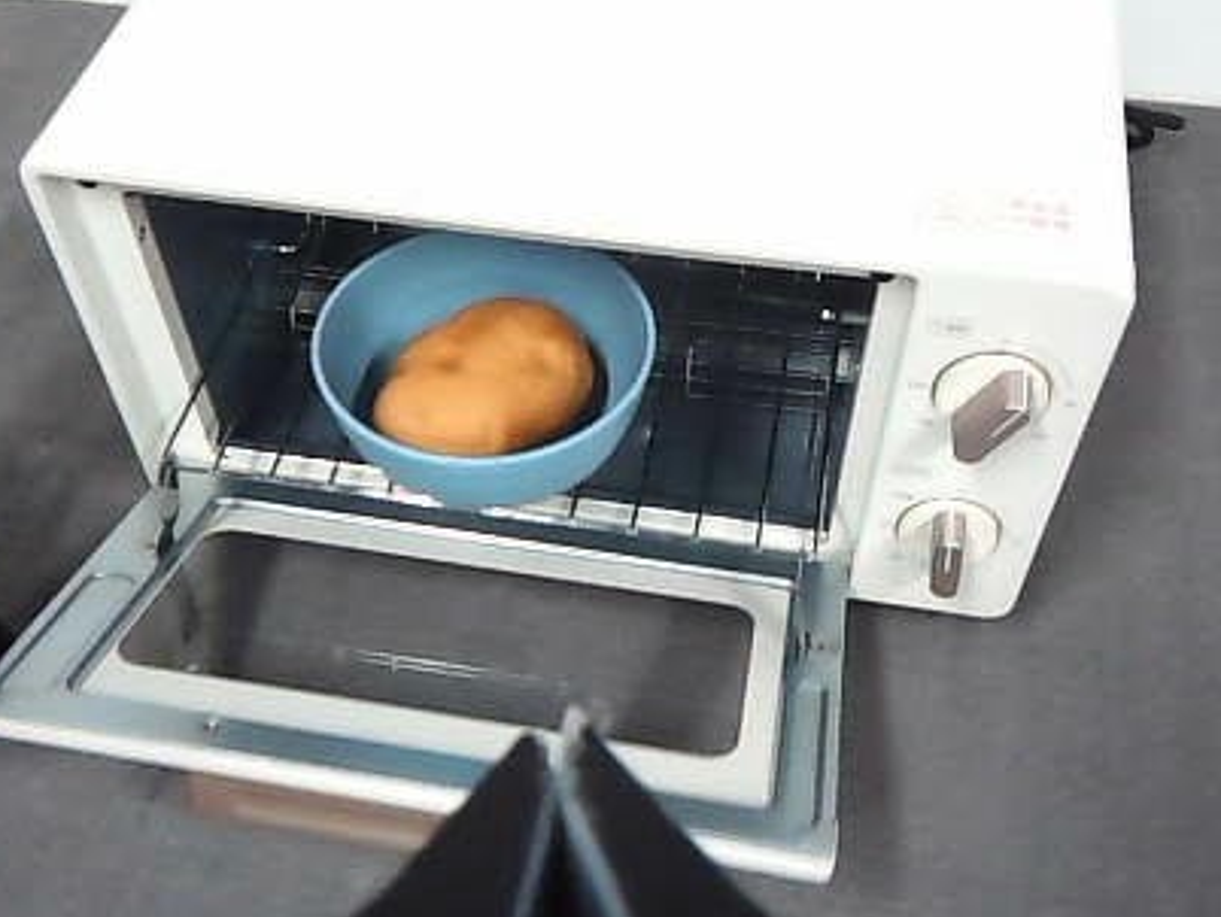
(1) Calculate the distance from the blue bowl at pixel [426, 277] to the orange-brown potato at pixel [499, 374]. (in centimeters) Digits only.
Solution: 5.4
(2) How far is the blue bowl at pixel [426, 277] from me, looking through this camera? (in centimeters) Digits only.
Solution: 50.5
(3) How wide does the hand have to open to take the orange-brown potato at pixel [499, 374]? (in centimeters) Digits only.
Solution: 7.4
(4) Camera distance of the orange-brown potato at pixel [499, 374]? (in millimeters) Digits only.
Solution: 480
